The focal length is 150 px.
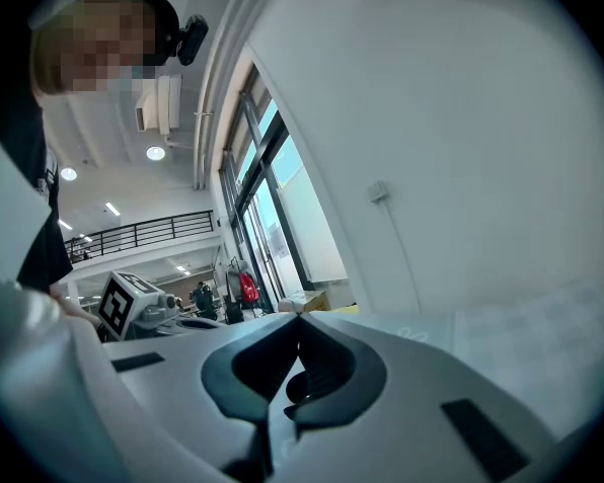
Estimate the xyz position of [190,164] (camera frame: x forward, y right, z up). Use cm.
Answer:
(425.4, -386.7, 264.0)

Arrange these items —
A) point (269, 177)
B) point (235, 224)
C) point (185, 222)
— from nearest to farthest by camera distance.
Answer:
1. point (269, 177)
2. point (235, 224)
3. point (185, 222)

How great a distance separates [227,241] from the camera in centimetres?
378.1

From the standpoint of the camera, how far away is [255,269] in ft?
9.979

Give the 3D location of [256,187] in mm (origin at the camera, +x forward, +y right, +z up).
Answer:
(2335, -727, 864)

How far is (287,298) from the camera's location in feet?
4.926

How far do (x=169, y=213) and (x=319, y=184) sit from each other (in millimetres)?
5140

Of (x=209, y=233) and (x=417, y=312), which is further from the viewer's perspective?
(x=209, y=233)

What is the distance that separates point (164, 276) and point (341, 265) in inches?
234.41

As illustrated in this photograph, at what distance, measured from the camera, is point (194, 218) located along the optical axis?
13.823ft

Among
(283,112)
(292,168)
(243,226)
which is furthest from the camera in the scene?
(243,226)

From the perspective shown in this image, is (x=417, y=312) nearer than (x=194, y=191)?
Yes

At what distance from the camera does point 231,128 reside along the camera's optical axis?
2.836 metres

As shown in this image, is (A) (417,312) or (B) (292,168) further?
(B) (292,168)

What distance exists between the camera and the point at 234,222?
3637mm

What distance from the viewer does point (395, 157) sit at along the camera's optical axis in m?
0.579

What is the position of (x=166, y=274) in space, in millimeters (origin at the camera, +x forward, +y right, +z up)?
(4249, -4684, -1179)

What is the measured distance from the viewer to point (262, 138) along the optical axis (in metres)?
1.732

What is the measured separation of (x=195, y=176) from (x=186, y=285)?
376.6 centimetres

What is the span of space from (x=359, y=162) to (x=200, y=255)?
5621 millimetres

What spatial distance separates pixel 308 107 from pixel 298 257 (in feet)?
4.981

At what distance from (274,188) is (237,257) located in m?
2.533

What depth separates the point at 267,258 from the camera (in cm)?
249.8
